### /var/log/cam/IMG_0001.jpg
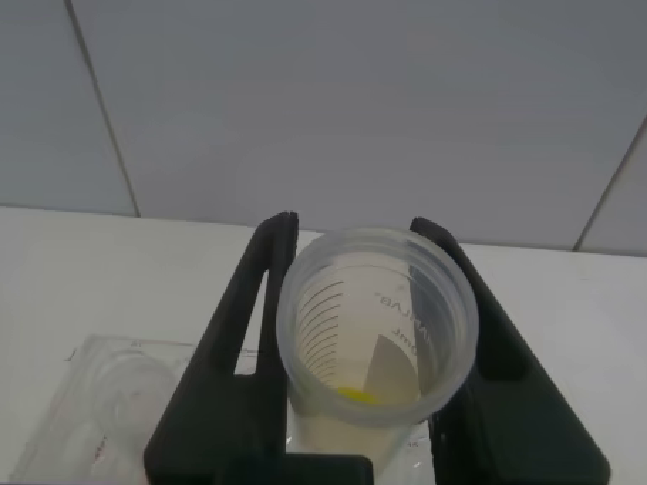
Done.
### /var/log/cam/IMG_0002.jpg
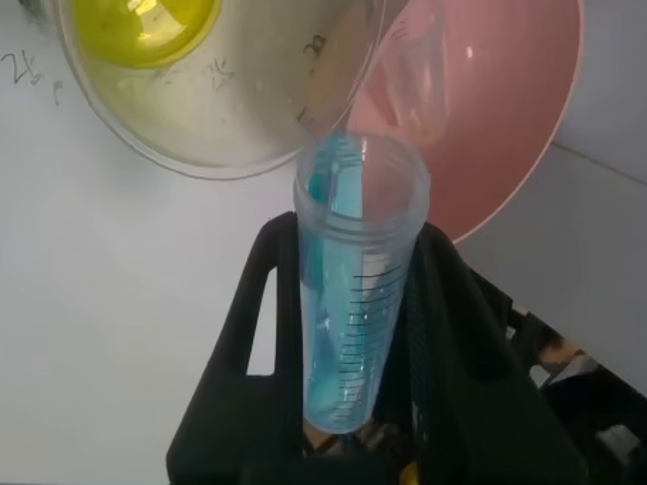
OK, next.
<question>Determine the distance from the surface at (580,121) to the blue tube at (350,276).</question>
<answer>Looks like 34.0cm.</answer>
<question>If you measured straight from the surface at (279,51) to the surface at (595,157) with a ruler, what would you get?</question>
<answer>Just about 29.3cm.</answer>
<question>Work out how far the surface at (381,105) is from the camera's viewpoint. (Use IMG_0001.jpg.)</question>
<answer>Maybe 33.5cm.</answer>
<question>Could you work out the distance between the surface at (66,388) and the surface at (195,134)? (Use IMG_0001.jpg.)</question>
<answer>Just about 20.7cm.</answer>
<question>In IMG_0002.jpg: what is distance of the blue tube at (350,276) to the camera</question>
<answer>Its depth is about 11.2cm.</answer>
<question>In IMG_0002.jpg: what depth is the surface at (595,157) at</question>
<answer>Depth: 38.6cm.</answer>
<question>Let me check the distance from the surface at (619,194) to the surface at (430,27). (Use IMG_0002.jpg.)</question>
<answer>25.3cm</answer>
